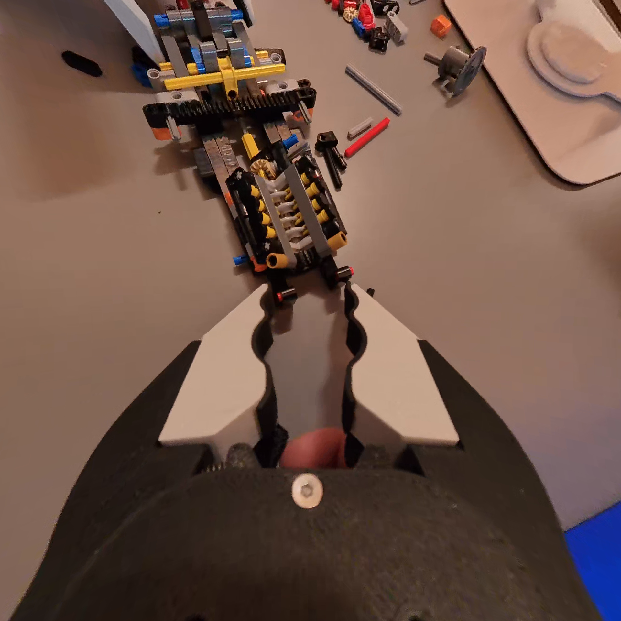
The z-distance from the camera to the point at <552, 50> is 0.225 m.
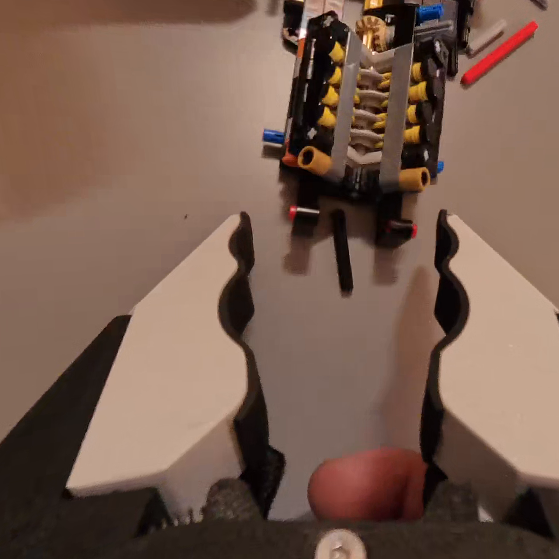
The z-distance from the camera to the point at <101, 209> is 0.167 m.
